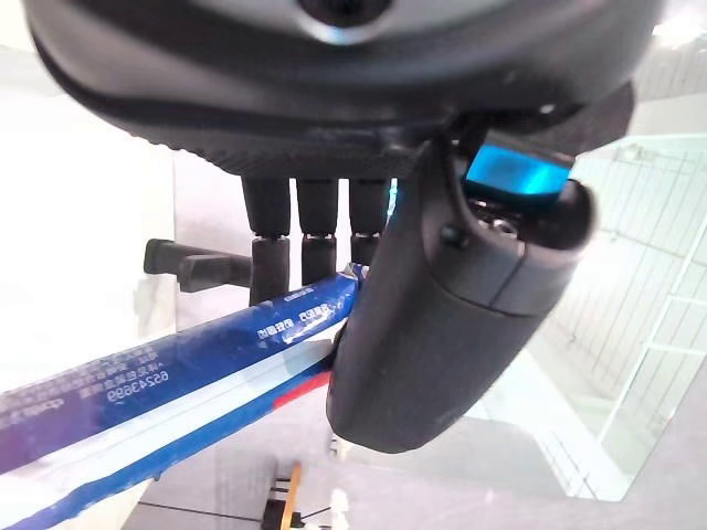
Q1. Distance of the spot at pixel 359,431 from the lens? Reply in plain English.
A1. Roughly 82 mm.

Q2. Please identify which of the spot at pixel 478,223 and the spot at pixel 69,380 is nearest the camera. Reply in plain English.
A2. Looks like the spot at pixel 478,223.

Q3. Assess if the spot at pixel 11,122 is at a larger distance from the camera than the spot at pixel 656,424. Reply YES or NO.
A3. NO

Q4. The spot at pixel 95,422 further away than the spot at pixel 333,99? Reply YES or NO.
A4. YES

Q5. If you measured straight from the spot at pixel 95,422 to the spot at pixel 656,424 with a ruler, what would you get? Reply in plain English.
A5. Straight line: 924 mm.

